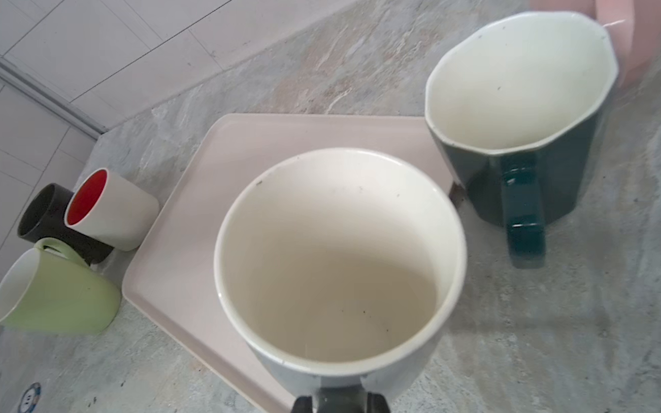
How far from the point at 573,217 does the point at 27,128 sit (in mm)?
967

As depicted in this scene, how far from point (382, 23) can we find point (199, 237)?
34.3 centimetres

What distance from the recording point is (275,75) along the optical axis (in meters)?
0.52

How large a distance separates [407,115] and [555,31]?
17.9 cm

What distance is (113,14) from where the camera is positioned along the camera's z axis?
1.972 feet

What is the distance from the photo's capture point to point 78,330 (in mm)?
424

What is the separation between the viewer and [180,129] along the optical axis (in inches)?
23.87

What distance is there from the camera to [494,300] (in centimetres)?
22.8

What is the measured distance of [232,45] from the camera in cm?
62.1

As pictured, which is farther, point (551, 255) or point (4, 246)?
point (4, 246)

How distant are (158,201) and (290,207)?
1.519 feet

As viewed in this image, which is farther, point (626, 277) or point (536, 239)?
point (626, 277)

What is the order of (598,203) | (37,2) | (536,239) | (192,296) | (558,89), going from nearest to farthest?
(536,239)
(558,89)
(598,203)
(192,296)
(37,2)

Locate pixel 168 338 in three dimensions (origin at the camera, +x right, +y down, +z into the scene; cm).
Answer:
(-17.8, 13.7, 37.9)

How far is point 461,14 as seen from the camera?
14.86 inches

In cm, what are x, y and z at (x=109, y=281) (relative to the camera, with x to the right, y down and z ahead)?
(-31.8, 10.2, 49.9)

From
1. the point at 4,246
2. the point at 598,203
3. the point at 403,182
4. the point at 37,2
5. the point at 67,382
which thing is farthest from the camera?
the point at 4,246

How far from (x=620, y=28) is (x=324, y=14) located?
0.46 meters

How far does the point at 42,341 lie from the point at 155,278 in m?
0.25

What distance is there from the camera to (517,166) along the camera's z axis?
0.15m

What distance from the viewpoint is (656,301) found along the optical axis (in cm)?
18.5

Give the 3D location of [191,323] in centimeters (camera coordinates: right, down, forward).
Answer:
(-14.9, 11.8, 36.7)

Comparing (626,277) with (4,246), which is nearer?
(626,277)
